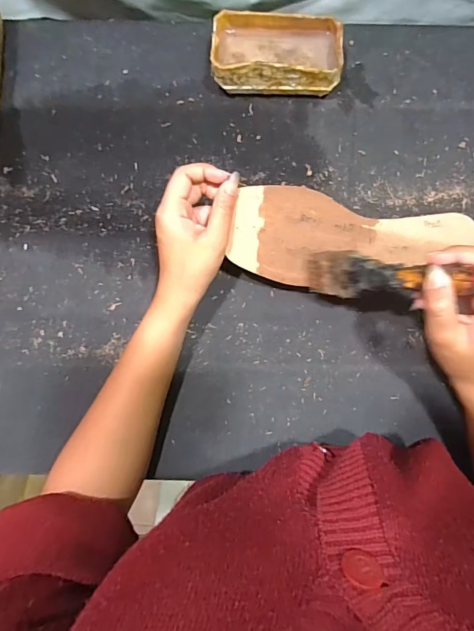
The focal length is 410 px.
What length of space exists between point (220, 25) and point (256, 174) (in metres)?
0.148

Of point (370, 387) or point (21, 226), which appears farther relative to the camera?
point (21, 226)

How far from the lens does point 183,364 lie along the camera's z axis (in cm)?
39.3

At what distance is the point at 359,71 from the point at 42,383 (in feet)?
1.448

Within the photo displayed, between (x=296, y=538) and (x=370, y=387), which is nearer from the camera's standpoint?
(x=296, y=538)

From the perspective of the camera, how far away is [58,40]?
434 millimetres

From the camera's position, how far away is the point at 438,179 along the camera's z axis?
0.412 m

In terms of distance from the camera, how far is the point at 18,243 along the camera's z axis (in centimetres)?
42.2

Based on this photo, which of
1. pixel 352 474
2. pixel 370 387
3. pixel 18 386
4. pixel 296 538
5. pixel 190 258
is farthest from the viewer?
pixel 18 386

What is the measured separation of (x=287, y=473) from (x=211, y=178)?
23.4cm

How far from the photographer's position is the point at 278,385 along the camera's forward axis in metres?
0.383

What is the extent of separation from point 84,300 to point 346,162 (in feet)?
0.993

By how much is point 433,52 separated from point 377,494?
0.436 m

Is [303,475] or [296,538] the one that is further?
[303,475]

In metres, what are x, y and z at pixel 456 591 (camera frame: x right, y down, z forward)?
(0.102, 0.126, 0.189)

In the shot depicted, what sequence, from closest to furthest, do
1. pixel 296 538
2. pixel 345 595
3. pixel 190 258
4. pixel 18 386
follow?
pixel 345 595 → pixel 296 538 → pixel 190 258 → pixel 18 386

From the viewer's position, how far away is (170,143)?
0.435 meters

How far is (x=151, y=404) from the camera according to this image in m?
0.354

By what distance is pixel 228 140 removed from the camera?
1.409 feet

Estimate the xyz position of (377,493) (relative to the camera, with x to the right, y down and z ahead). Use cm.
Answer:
(8.3, 10.2, 23.7)

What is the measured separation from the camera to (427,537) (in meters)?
0.214

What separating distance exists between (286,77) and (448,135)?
0.607 ft

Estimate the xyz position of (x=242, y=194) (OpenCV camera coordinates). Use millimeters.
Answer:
(7, -107, 348)
